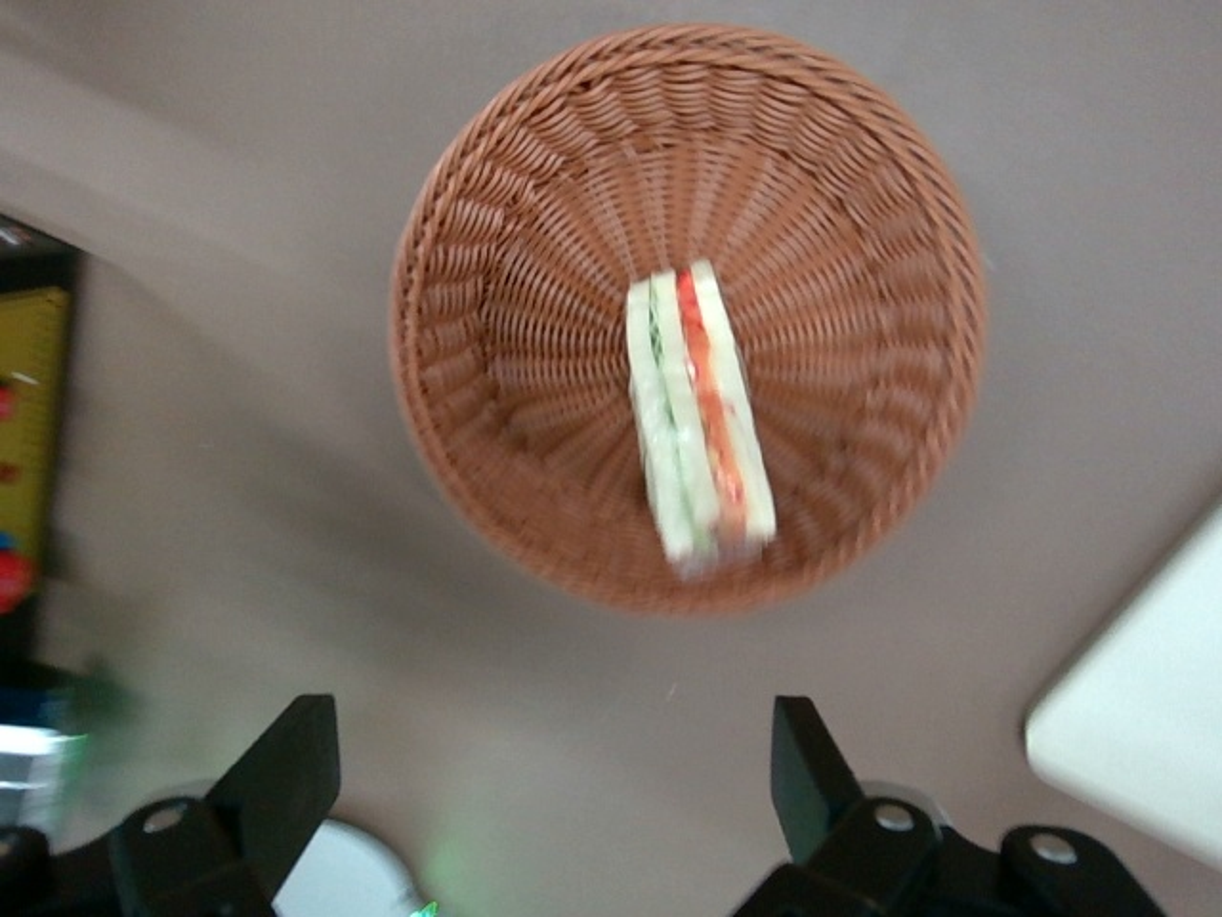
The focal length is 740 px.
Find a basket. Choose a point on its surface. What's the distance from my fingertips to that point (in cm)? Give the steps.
Where the fingertips would meet: at (561, 706), depth ≈ 16.3 cm
Basket: at (652, 151), depth ≈ 37.6 cm
Forward = object depth − fingertip depth = 37.6 − 16.3 = 21.3 cm
Right of the fingertips ≈ 3.0 cm
Down from the fingertips ≈ -21.4 cm
Distance = √(forward² + right² + down²) = √(21.3² + 3.0² + (-21.4)²) = 30.3 cm
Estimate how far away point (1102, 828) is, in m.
0.502
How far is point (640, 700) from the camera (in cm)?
51.1
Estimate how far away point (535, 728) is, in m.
0.531
